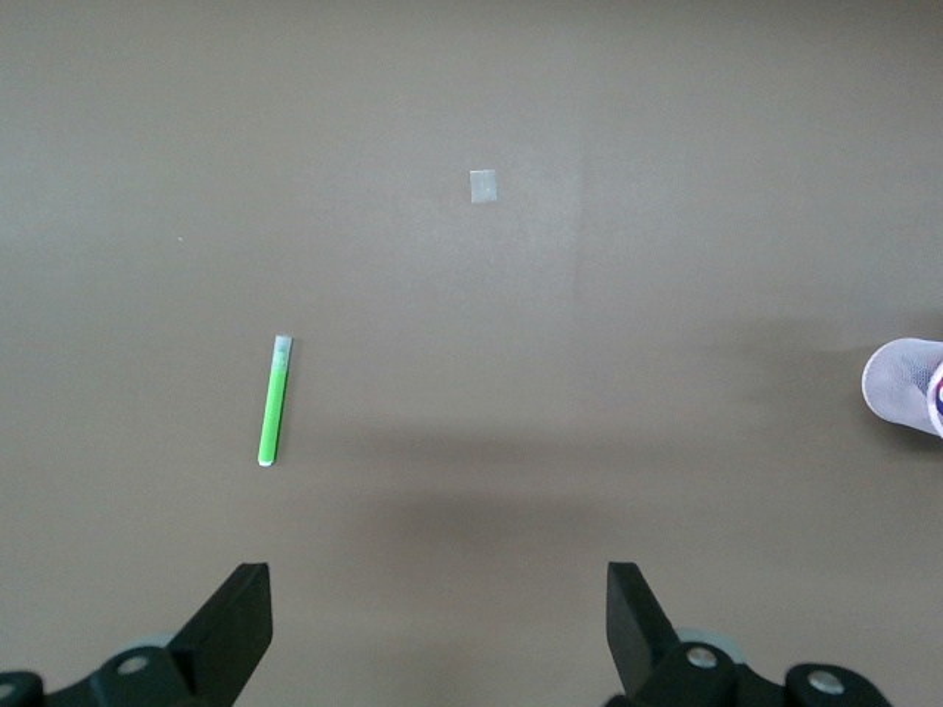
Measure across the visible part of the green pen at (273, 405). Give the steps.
Physical size ≈ 13.3 cm
Endpoints: (265, 466), (284, 336)
Size in pixels = √((284 - 265)² + (466 - 336)²) = 131 px
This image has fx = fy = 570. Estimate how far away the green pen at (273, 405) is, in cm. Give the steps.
Distance = focal length · physical size / size in pixels = 570 · 13.3 / 131 = 57.9 cm
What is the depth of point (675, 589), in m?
0.566
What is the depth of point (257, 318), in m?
0.563
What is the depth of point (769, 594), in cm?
56.1
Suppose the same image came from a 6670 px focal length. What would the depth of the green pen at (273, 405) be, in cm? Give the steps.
Distance = focal length · physical size / size in pixels = 6670 · 13.3 / 131 = 677.2 cm
